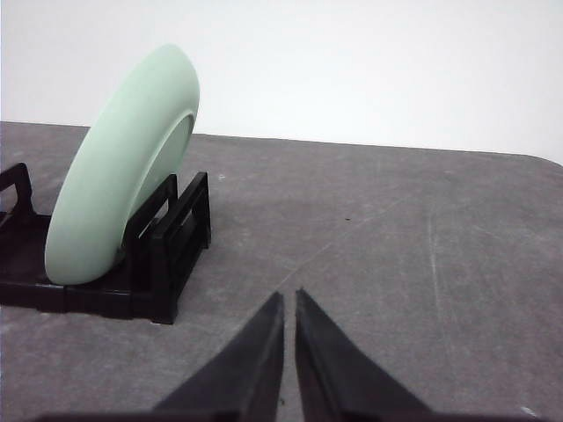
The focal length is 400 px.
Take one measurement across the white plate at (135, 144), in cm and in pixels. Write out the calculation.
Real span ≈ 17.2 cm
Opposite edges: (49, 277), (189, 63)
Span in the image = √((189 - 49)² + (277 - 63)²) = 256 px
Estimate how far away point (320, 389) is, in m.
0.08
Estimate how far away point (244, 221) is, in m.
0.45
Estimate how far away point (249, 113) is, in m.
0.70
